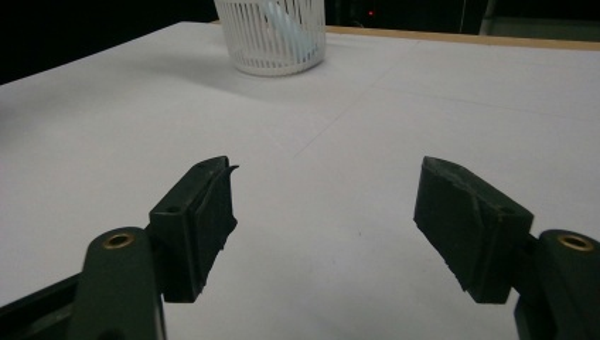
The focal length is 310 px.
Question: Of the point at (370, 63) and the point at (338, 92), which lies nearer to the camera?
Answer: the point at (338, 92)

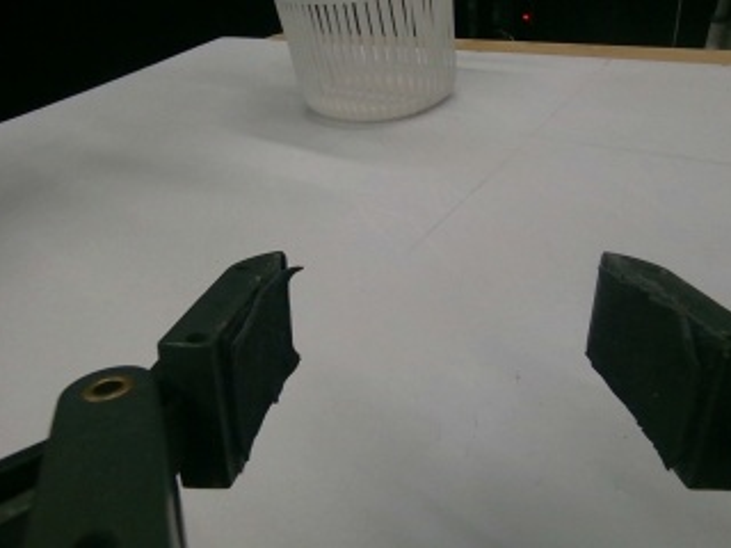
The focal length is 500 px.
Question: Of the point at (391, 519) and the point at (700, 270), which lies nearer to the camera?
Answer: the point at (391, 519)

